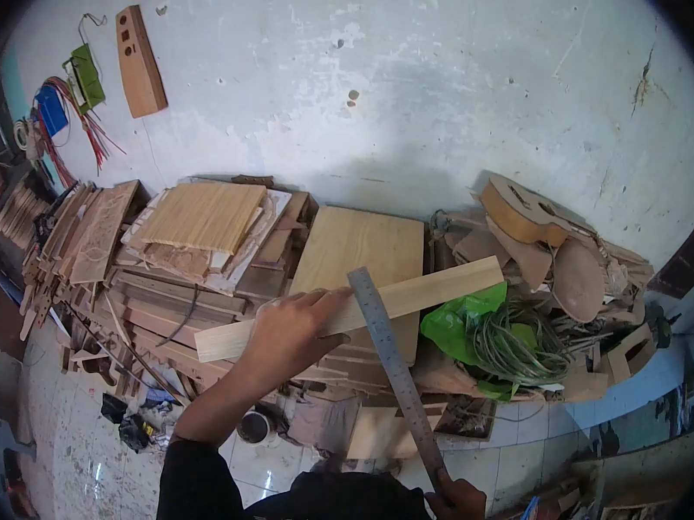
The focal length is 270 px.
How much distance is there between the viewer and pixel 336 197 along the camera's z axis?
36.15 inches

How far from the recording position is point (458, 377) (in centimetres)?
63.3

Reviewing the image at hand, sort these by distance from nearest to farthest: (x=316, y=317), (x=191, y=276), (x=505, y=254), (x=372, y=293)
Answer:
1. (x=316, y=317)
2. (x=372, y=293)
3. (x=191, y=276)
4. (x=505, y=254)

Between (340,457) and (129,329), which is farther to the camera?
(340,457)

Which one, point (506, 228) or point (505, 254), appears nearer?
point (506, 228)

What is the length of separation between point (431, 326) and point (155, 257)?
81.6cm

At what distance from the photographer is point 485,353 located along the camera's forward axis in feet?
1.843

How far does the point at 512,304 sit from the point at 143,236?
3.717 feet

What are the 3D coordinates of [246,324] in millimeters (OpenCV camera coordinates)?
(-136, 86, 335)

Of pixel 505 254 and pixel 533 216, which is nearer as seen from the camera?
pixel 533 216

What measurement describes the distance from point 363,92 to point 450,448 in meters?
1.645

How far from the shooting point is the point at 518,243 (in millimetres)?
616

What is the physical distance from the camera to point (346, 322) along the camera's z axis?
332 mm

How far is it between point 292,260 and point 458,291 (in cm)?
55.7

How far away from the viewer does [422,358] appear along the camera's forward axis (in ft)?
2.515

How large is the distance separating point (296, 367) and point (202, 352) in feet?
0.456

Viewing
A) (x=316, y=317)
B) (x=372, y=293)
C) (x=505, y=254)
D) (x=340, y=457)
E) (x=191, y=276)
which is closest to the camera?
(x=316, y=317)

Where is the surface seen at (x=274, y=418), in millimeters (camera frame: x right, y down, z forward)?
(-386, 845, 1207)

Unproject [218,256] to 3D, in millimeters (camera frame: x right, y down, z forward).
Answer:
(-339, -12, 646)

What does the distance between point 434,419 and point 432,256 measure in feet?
2.398

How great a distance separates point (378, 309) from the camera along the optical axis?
0.339 metres

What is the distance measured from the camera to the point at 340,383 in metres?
0.822

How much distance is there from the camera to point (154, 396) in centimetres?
119.0
